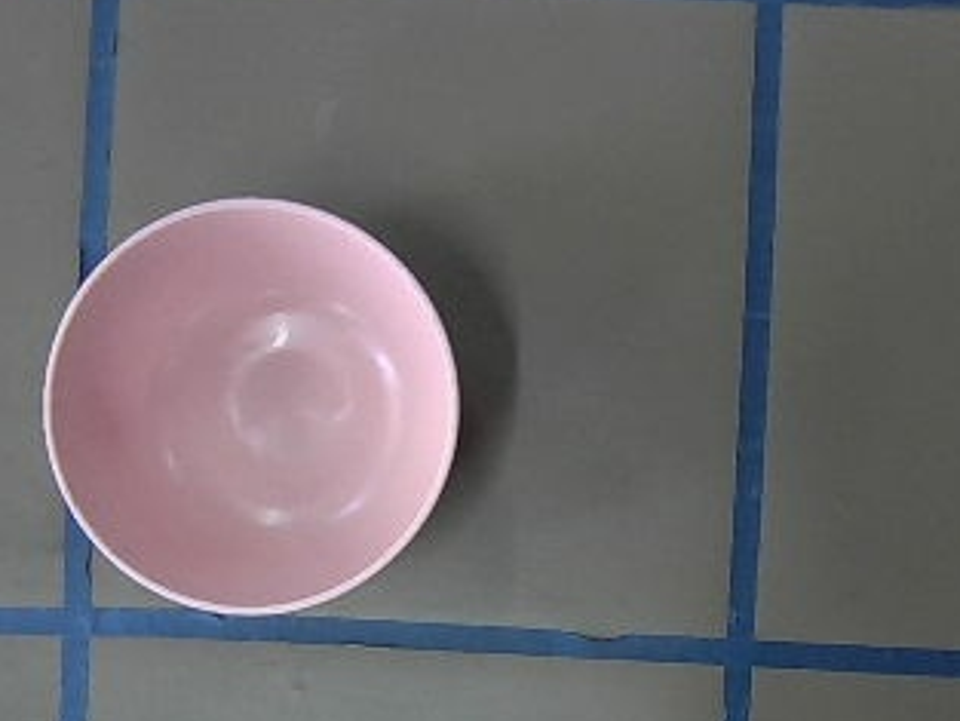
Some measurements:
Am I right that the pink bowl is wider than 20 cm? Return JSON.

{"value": false}

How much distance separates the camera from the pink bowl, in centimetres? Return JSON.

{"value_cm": 50.9}

